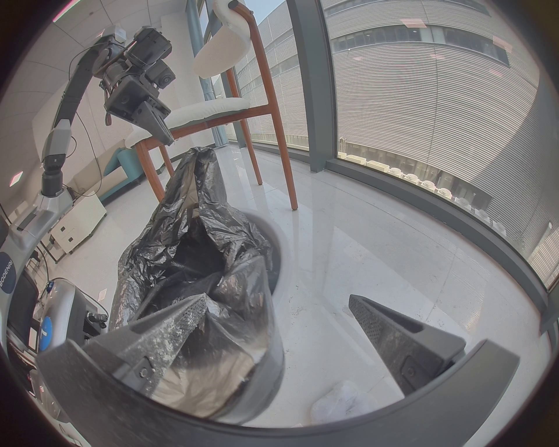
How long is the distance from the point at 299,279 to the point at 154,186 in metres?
0.458

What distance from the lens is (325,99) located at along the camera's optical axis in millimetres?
604

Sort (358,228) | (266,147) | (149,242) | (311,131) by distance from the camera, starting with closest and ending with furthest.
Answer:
(149,242) < (358,228) < (311,131) < (266,147)

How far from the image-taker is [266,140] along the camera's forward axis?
1.447m

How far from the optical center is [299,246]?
0.453 metres

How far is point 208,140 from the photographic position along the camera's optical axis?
2.535 metres

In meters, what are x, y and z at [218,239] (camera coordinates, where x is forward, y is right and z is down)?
(0.163, -0.069, 0.018)

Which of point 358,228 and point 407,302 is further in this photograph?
point 358,228

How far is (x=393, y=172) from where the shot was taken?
0.561 meters

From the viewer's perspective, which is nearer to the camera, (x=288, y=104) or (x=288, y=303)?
(x=288, y=303)

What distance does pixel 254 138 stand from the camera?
65.60 inches

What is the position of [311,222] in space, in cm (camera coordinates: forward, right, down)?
(52.2, 11.3, -0.2)

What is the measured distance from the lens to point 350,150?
0.713 metres

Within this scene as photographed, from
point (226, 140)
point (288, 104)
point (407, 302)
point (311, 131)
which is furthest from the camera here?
point (226, 140)

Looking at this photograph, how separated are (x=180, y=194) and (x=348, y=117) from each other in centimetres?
81.8

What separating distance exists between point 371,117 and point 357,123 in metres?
0.082

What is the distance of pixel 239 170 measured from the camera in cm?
109.6

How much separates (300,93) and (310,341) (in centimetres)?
119.9

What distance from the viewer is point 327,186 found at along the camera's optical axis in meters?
0.685

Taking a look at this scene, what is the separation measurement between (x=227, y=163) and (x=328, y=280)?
4.452ft

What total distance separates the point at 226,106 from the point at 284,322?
20.87 inches

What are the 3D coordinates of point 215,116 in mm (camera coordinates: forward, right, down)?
(316, -162, -270)

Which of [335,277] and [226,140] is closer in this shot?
[335,277]
